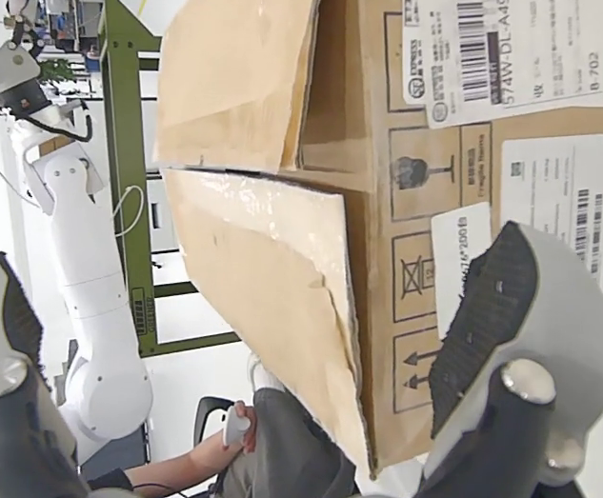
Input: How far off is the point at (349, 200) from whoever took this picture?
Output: 6.7 inches.
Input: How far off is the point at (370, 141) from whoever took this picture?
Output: 6.3 inches.
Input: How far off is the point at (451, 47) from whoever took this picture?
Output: 6.6 inches.
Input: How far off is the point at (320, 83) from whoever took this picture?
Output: 6.7 inches.
